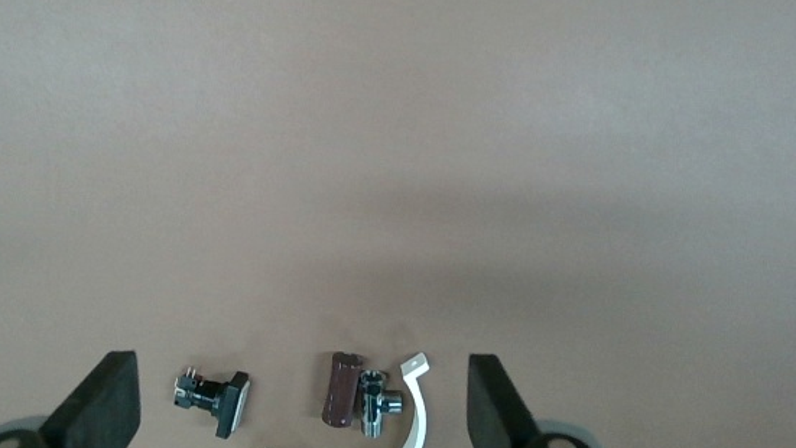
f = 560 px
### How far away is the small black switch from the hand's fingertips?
Close to 14.9 inches.

